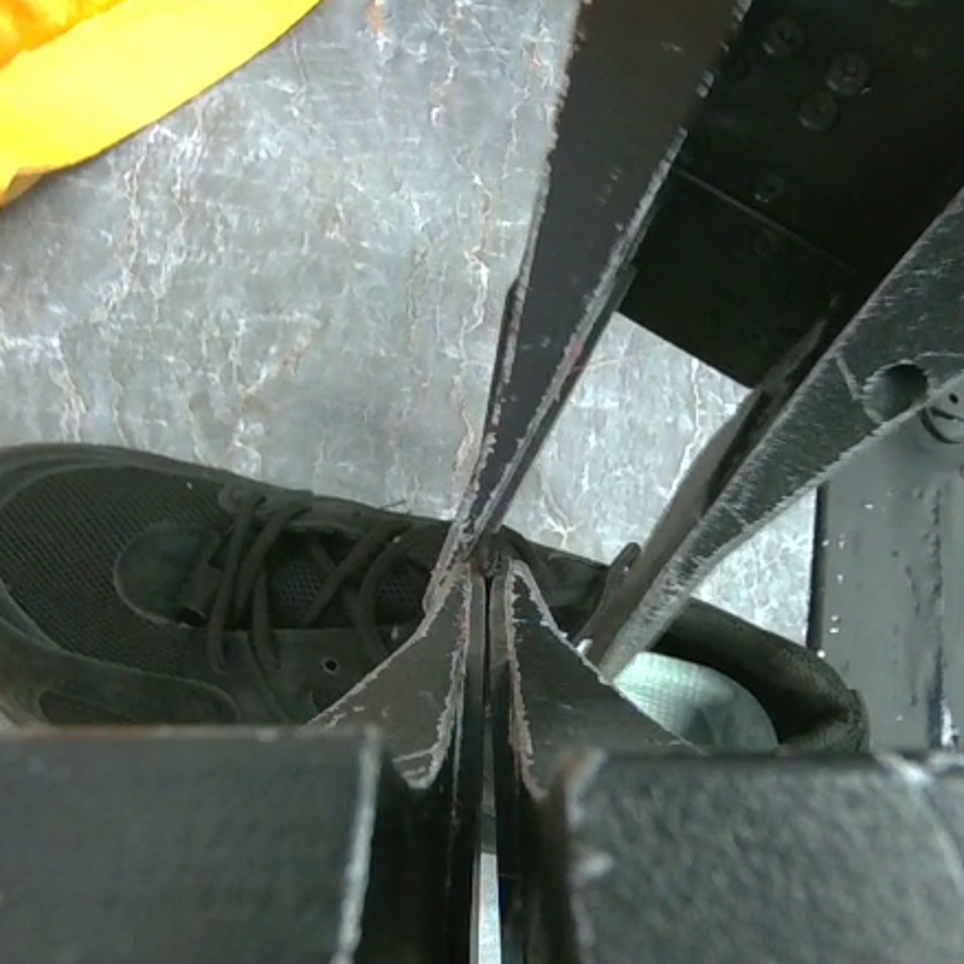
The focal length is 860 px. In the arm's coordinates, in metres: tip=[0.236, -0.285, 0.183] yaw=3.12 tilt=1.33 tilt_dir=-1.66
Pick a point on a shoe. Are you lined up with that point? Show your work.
Shoe: at (119, 587)
Spot straight below the gripper: (367, 735)
Offset right in the picture ≈ -0.077 m
Offset up in the picture ≈ 0.023 m
Picture right, in the arm's axes = (cos(yaw), sin(yaw)) = (cos(3.12), sin(3.12)) = (-1.000, 0.022)
Picture up, in the arm's axes = (-sin(yaw), cos(yaw)) = (-0.022, -1.000)
Move = offset right × picture right + offset up × picture up = -0.077 × (-1.000, 0.022) + 0.023 × (-0.022, -1.000) = (0.076, -0.025) m
Target = tip + move = (0.236, -0.285) + (0.076, -0.025) = (0.312, -0.310) m
Length of the move = √(0.076² + (-0.025)²) = 0.080 m
Lined up (within 0.02 m)? 0.080 ≥ 0.02, so no
